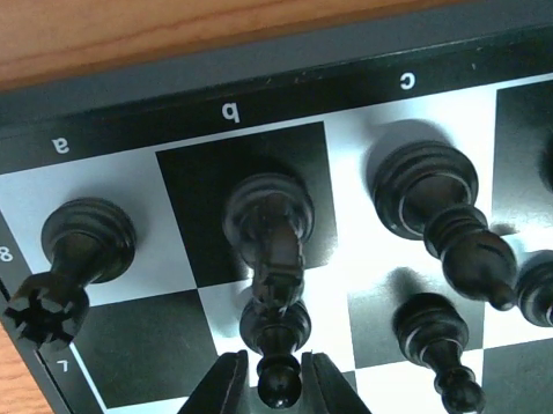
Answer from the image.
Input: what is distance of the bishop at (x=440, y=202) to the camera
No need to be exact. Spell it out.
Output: Seventy-five millimetres
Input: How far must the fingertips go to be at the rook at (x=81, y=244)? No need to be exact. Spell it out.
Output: Forty-eight millimetres
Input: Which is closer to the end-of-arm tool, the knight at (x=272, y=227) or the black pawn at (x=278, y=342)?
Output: The black pawn
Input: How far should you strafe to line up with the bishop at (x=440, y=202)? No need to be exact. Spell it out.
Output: Twenty-seven millimetres right
